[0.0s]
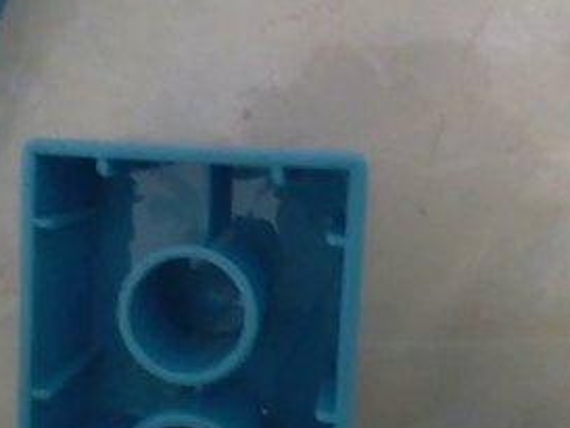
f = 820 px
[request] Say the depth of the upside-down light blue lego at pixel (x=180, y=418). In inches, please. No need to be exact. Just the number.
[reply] 3
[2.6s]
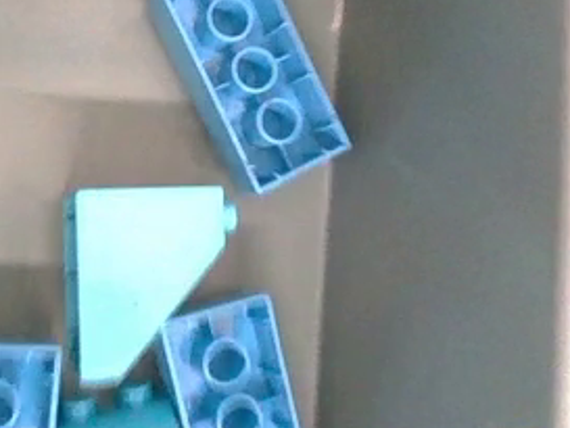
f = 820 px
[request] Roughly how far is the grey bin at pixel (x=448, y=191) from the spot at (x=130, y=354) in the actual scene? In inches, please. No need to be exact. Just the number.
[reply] 3
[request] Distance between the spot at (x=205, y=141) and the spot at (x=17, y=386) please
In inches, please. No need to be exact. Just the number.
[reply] 3
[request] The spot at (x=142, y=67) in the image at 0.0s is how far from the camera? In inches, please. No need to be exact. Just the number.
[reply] 4
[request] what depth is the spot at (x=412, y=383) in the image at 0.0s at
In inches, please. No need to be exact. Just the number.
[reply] 4
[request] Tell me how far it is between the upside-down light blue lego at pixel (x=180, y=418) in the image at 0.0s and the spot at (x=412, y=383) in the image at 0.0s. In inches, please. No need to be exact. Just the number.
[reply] 1
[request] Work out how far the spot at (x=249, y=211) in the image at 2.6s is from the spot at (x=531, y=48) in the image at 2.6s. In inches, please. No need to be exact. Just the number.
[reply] 4
